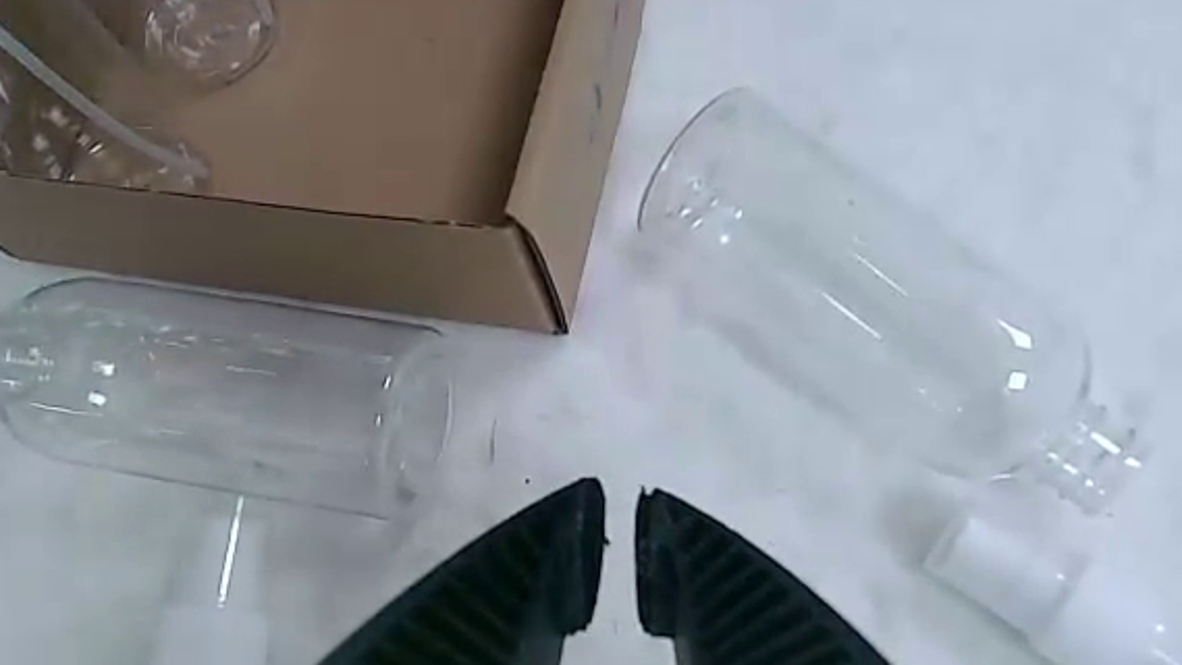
Not the length, the width: how wide is the bottle seen at 823,277?
1) 2.7 centimeters
2) 1.4 centimeters
3) 5.1 centimeters
3
Whats the length of the bottle seen at 823,277
1) 40.4 centimeters
2) 27.7 centimeters
3) 13.1 centimeters
4) 19.0 centimeters
3
Could you tell me how far apart the cardboard box seen at 408,158 and the bottle seen at 823,277 really are?
1) 11.2 centimeters
2) 6.1 centimeters
3) 1.8 centimeters
4) 3.4 centimeters
1
